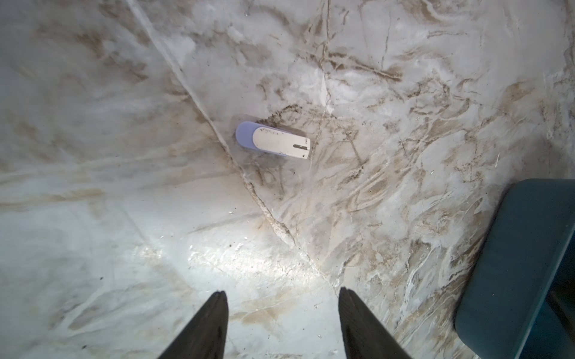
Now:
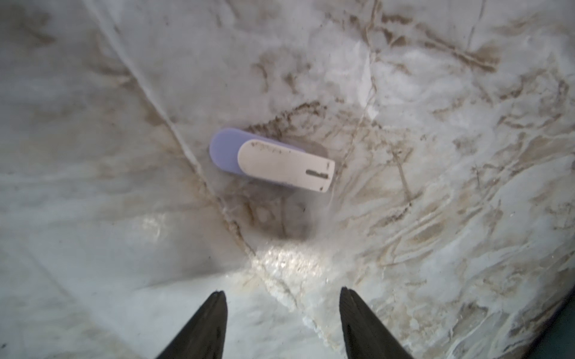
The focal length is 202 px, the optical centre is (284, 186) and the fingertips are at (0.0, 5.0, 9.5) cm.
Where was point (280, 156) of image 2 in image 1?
[277, 136]
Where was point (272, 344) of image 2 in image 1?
[280, 274]
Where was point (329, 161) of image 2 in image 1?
[306, 138]
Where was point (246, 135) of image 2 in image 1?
[257, 124]
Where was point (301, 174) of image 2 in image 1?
[290, 147]
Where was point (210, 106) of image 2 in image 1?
[233, 110]
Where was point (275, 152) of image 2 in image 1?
[274, 134]
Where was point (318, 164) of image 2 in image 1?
[300, 140]
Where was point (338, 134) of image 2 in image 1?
[310, 123]
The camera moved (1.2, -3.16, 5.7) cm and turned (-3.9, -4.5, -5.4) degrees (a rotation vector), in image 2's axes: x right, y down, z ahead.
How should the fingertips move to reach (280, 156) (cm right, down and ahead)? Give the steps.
In image 1: (277, 136)
Lens distortion: small, but non-square pixels can throw off triangulation
Estimated depth ~ 8.9 cm
Right of the camera = (x - centre x) * depth / focal length = (280 - 284) * 8.9 / 202 = -0.2 cm
Down from the camera = (y - centre y) * depth / focal length = (156 - 186) * 8.9 / 202 = -1.3 cm
From the fingertips = (right, down, depth) - fingertips = (-0.2, -1.3, 8.9) - (0.0, 5.0, 9.5) = (-0.2, -6.3, -0.6) cm
If I closed now, would that point be between the fingertips? no
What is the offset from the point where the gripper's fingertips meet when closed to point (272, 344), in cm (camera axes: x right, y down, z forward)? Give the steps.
In image 1: (280, 274)
Lens distortion: small
Without the rotation = (280, 274) rotated by (3.9, 4.5, 5.4) degrees = (288, 258)
Shift in y = 258 - 344 = -86 px
Pixels from centre = 258 - 186 = 72 px
Depth = (focal length * move down - pixels from centre * move ahead) / shift = (202 * (-3.16) - 72 * 5.7) / (-86) = (-638.32 - 410.4) / (-86) = -1048.72 / (-86) = 12.2 cm
Right of the camera ~ -0.7 cm
Down from the camera ~ 9.0 cm
From the fingertips = (right, down, depth) - fingertips = (-0.7, 9.0, 12.2) - (0.0, 5.0, 9.5) = (-0.7, 4.0, 2.7) cm
If I closed now, would that point be between the fingertips? no
